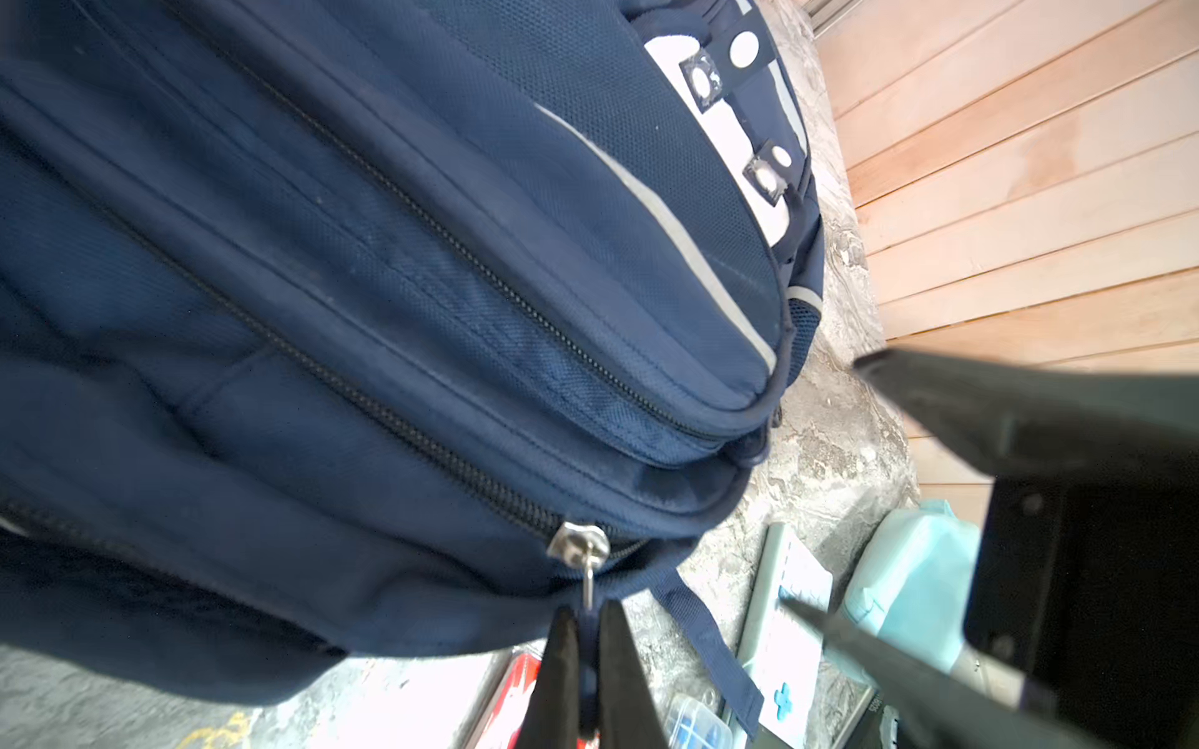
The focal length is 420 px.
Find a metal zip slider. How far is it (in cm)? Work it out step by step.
Pixel: (589, 555)
Edges: (548, 554), (596, 569)
Apparent span = √((596 - 548)² + (569 - 554)²) = 50 px
Actual span ≈ 1.1 cm
Depth = focal length · actual span / apparent span = 420 · 1.1 / 50 = 9.2 cm
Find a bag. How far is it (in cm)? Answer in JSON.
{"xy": [414, 256], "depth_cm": 8.4}
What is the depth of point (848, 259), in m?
0.52
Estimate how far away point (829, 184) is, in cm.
51.7
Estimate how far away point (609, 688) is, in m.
0.07
